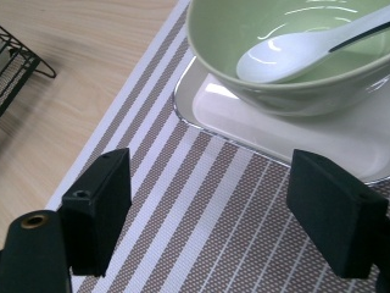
Query: How far is the white spoon at (317, 50) from where the picture was taken?
Result: 0.160 m
Query: How far off is the point at (229, 138) from the white spoon at (317, 50)?
Result: 0.074 m
Query: Pick the farther one: the green bowl at (280, 95) or the white tray at (304, 137).
Result: the white tray
Query: From the viewpoint of this shot, is the point at (198, 279) under 0.1 m away? Answer yes or no.
Result: no
